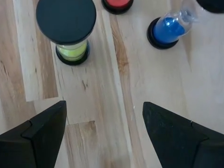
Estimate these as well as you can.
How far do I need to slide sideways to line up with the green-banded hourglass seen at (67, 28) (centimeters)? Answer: 2.8 to the left
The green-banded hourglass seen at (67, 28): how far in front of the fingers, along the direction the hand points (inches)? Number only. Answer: 1.0
